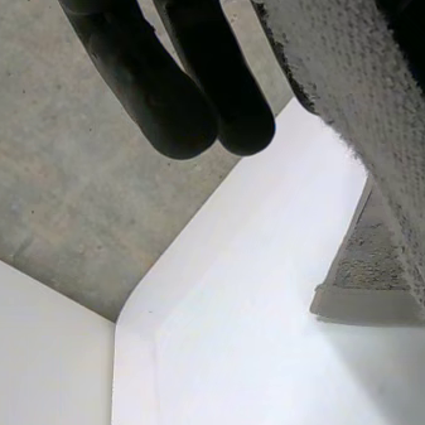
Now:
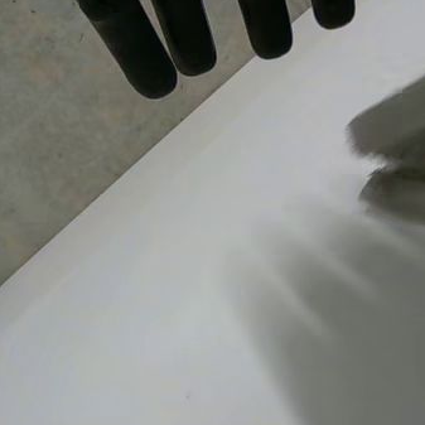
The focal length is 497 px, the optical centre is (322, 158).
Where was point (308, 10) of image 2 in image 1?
out of view
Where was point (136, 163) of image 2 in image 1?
[239, 163]
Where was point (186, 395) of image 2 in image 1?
[374, 390]
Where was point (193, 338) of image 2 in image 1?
[364, 333]
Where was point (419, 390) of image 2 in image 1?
out of view
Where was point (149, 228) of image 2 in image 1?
[276, 227]
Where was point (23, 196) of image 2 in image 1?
[141, 206]
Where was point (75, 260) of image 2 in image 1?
[203, 263]
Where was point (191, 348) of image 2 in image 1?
[365, 344]
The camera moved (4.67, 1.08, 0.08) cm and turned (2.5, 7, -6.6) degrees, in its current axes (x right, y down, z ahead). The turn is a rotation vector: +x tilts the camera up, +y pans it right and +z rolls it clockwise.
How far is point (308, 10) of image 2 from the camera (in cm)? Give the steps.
In image 1: out of view, so can't triangulate
Depth by eye ~ 67.4 cm
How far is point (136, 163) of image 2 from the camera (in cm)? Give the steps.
In image 1: (239, 163)
Lens distortion: small
Without the rotation = (239, 163) rotated by (-2.5, -7, 6.6) degrees = (174, 172)
Parallax in x = 174 - 136 = 38 px
Pixels from centre = 174 - 322 = -148 px
Depth = (focal length * move right - pixels from centre * move ahead) / parallax = (497 * 4.67 - (-148) * 0.08) / 38 = (2320.99 - (-11.84)) / 38 = 2332.83 / 38 = 61.4 cm
